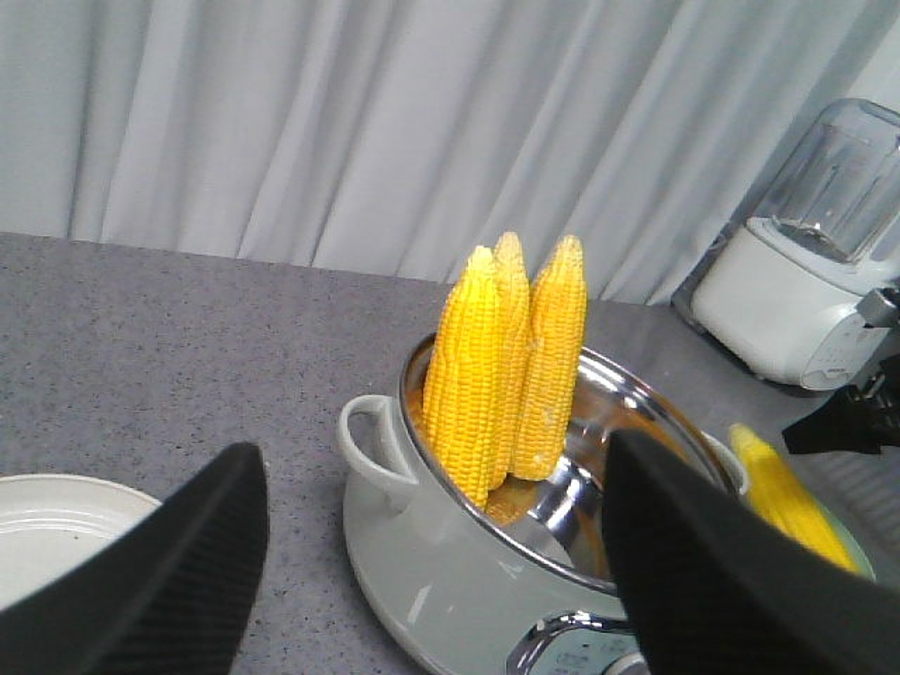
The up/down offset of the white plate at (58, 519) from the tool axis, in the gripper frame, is 195 millimeters down.
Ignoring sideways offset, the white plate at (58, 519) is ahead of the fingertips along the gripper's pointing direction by 242 millimeters.
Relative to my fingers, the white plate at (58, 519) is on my left.
